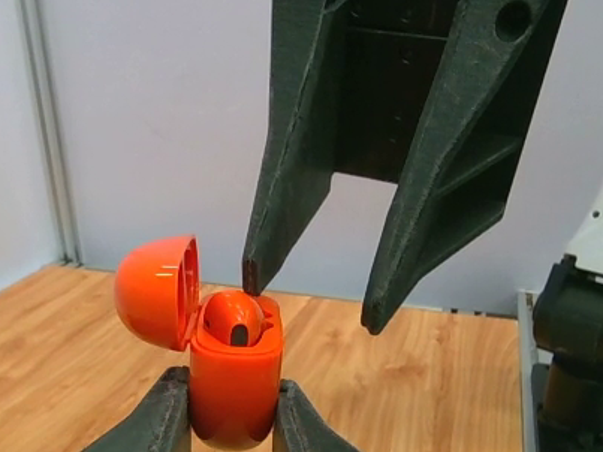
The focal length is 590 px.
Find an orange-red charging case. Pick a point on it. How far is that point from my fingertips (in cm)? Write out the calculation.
Where the fingertips would meet: at (232, 386), depth ~ 14.9 cm
Orange-red charging case: at (234, 379), depth ~ 11.9 cm
Ahead = object depth - fingertip depth = 11.9 - 14.9 = -3.0 cm
Right of the fingertips ~ 0.1 cm
Down from the fingertips ~ -0.5 cm
Total distance = sqrt(ahead**2 + right**2 + down**2) = sqrt((-3.0)**2 + 0.1**2 + (-0.5)**2) = 3.0 cm
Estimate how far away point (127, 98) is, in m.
0.892
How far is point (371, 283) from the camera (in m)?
0.144
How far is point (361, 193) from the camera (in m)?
0.816
